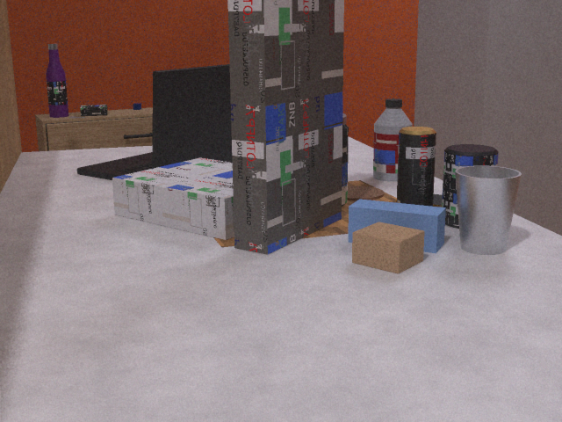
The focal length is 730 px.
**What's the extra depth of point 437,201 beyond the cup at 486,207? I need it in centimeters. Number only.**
25.1

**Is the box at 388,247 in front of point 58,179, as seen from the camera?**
yes

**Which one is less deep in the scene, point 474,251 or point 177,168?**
point 474,251

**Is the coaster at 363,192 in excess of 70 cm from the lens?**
yes

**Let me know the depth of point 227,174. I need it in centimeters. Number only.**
112.3

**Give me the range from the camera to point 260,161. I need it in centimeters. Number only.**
90.3

